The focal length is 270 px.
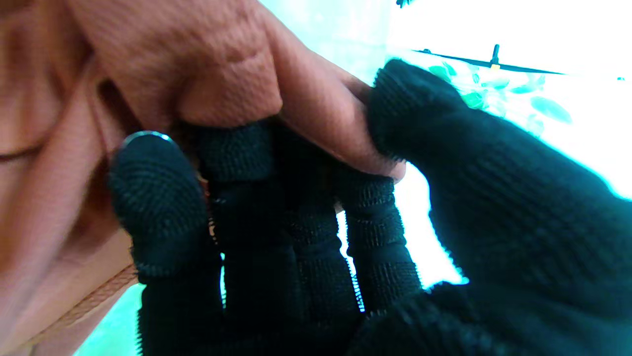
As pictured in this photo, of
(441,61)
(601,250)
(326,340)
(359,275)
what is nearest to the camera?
(601,250)

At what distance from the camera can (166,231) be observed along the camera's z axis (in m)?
0.075

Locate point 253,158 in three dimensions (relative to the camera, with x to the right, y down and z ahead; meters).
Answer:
(-0.021, -0.006, 0.087)

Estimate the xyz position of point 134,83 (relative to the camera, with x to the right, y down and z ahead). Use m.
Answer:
(-0.051, -0.026, 0.074)

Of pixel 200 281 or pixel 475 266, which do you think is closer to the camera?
pixel 475 266

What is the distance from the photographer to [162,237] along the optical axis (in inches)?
2.94

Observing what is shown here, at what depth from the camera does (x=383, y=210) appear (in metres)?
0.104

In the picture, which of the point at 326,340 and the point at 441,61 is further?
the point at 441,61

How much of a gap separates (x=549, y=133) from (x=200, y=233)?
2.608 ft

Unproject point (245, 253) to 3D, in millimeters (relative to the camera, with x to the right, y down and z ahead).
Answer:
(-23, 24, 87)

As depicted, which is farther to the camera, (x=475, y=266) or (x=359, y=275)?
(x=359, y=275)

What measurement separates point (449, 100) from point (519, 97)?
33.15 inches

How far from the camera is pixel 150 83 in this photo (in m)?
0.075

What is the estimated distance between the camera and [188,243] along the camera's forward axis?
80mm

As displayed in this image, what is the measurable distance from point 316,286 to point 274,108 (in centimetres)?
6.2

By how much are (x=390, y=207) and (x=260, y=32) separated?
0.245 feet

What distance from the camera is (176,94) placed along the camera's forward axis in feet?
0.261

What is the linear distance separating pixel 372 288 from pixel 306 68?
7.7 centimetres

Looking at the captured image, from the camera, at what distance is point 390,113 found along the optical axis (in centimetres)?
7.2

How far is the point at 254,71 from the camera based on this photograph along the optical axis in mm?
76

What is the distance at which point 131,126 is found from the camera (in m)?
0.085

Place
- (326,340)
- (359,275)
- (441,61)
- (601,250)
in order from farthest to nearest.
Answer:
(441,61), (359,275), (326,340), (601,250)

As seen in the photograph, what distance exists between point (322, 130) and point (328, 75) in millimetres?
17
